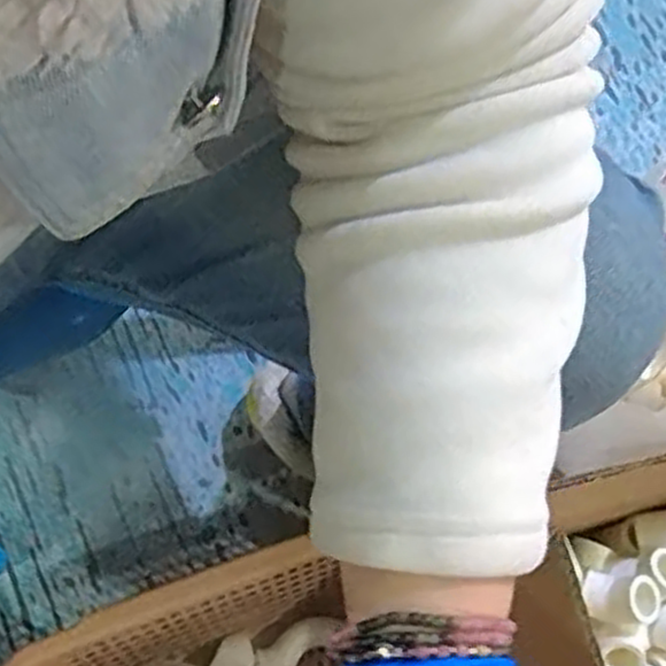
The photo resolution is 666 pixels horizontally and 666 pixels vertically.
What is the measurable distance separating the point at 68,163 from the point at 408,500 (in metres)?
0.137

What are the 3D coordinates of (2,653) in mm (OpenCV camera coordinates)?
(-280, 272, 687)

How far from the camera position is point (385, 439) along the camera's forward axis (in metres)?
0.270

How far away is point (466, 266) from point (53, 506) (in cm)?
57.4

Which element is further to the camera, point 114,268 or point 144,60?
point 114,268

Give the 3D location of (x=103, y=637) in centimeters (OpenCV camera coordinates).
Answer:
(-16.6, 22.0, 58.9)

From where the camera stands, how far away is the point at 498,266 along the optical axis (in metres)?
0.278

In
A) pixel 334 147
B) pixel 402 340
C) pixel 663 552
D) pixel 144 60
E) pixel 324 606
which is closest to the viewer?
pixel 144 60

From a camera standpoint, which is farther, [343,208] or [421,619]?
[343,208]

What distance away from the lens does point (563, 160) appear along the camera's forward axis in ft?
0.916

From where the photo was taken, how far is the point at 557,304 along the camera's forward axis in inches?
11.17

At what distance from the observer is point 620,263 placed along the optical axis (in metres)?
0.338

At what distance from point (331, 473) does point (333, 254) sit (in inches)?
2.98

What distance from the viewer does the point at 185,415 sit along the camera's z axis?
782 millimetres

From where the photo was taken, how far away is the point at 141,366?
2.628 feet

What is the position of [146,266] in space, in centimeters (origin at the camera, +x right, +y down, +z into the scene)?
(-9.8, -3.4, 44.7)

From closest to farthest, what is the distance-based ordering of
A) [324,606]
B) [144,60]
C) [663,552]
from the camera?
[144,60] < [663,552] < [324,606]

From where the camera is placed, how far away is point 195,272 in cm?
43.2

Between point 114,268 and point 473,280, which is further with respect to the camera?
point 114,268

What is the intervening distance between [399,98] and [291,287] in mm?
147

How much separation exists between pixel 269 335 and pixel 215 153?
0.105 metres

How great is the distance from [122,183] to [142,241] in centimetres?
21.0

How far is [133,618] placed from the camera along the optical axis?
1.937 feet
